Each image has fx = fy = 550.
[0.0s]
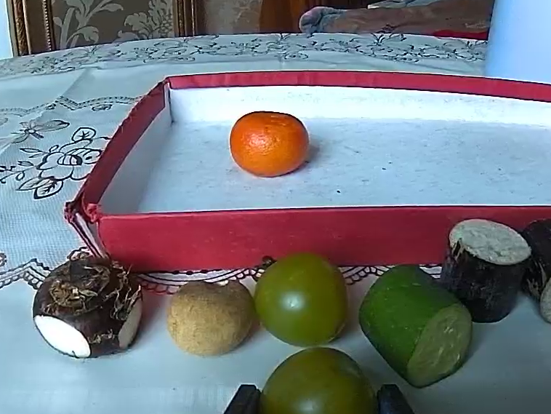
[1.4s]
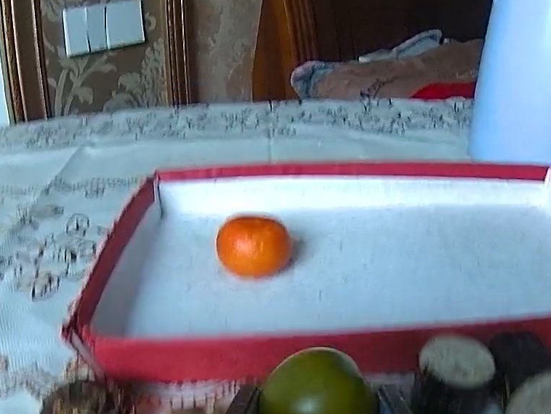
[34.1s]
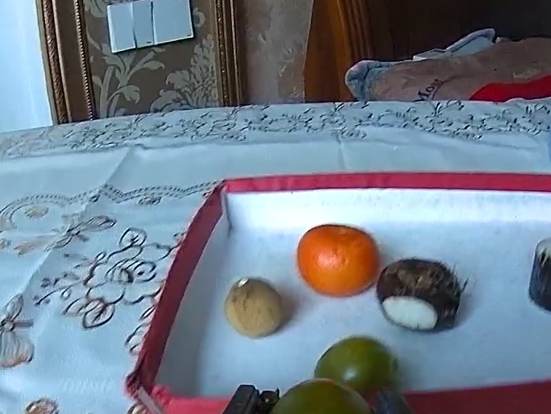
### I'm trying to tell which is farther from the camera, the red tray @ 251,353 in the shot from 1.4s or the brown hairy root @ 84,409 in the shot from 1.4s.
The red tray.

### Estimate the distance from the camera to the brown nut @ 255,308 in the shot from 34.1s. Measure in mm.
About 249 millimeters.

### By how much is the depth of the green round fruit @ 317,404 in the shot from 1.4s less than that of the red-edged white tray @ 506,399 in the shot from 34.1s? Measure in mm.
51 millimeters.

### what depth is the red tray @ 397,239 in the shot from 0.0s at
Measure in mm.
About 225 millimeters.

